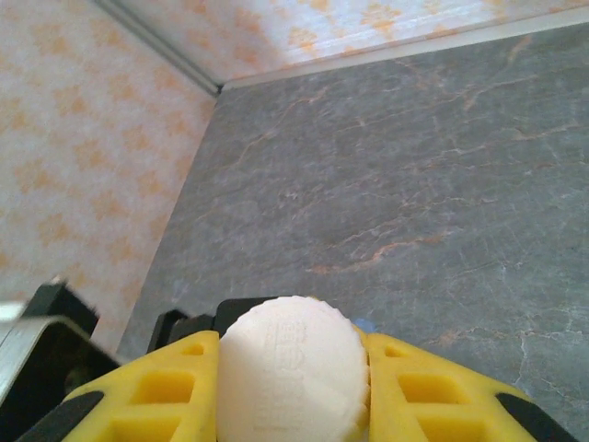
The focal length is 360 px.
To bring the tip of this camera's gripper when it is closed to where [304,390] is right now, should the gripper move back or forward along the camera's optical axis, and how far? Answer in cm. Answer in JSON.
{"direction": "back", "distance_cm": 2.2}

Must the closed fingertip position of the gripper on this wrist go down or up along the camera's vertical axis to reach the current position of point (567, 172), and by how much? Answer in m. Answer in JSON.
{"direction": "up", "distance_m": 0.076}

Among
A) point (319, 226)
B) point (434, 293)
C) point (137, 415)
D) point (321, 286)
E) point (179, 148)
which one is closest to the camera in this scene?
point (137, 415)

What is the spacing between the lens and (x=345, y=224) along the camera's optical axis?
44.9 cm

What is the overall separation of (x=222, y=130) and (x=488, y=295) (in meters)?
0.547

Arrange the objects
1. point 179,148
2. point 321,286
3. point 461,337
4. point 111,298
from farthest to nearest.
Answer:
point 179,148
point 111,298
point 321,286
point 461,337

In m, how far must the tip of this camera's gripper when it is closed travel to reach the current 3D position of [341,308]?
0.328

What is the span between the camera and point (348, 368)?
7.4 centimetres

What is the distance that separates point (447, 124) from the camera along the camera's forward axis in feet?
1.358

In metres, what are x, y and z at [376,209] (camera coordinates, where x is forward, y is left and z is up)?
(0.429, -0.094, 0.010)

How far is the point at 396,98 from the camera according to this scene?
47.2 cm

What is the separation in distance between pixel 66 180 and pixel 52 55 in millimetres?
206

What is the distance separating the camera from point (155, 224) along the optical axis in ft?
2.480

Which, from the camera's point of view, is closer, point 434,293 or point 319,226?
point 434,293

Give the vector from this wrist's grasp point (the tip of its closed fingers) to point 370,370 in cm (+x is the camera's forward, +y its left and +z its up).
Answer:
(-2.0, -1.4, 0.4)

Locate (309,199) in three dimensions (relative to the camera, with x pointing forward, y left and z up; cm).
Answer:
(49.9, -1.6, 2.6)

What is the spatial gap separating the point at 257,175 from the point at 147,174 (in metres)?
0.282

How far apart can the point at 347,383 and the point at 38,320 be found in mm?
84

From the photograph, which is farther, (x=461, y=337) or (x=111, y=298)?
(x=111, y=298)

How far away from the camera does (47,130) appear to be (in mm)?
594

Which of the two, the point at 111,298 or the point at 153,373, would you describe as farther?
the point at 111,298

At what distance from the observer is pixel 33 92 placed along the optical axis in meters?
0.574

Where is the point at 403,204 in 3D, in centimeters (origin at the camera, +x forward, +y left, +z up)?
(41.0, -12.0, 1.5)

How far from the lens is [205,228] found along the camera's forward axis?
617 mm

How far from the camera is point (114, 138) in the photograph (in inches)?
26.54

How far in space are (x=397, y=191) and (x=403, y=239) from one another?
0.062m

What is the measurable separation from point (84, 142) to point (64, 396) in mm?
653
